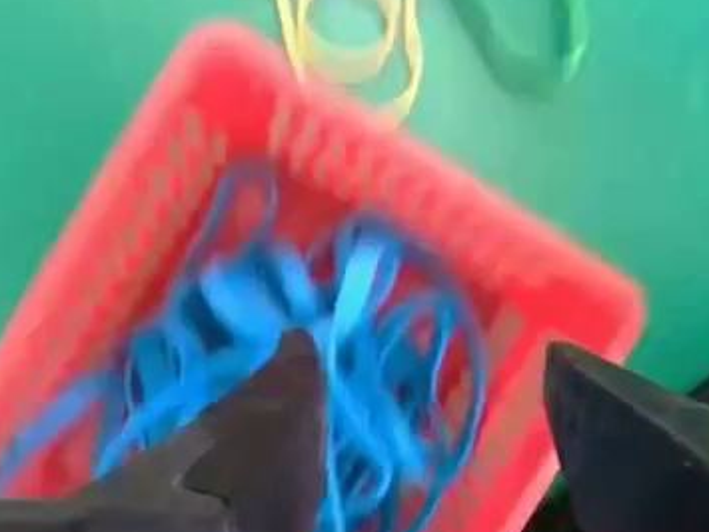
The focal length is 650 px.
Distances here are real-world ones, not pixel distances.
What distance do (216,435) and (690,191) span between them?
6.98 inches

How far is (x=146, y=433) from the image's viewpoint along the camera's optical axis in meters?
0.152

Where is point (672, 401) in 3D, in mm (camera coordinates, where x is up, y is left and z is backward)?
(-17, -41, -81)

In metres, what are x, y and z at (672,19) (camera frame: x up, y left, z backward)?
(0.074, -0.096, -0.188)

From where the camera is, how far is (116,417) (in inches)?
6.59

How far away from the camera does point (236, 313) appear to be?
0.152 m

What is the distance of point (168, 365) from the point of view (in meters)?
0.161

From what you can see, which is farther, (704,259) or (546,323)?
(704,259)

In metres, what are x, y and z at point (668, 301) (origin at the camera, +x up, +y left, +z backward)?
(-0.011, -0.099, -0.200)

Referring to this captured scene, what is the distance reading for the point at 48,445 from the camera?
0.496 feet

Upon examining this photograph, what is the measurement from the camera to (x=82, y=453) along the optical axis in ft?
0.565

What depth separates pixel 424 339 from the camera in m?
0.181

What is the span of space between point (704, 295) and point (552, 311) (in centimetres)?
6.7

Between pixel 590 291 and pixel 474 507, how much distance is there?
0.060 metres

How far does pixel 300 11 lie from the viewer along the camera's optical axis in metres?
0.176

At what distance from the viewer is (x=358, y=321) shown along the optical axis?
0.159m

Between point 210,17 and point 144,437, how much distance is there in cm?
11.0

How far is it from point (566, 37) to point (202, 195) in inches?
4.47

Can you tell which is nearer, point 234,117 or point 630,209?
point 234,117

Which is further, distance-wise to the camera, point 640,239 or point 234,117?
point 640,239

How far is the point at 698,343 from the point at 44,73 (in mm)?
209
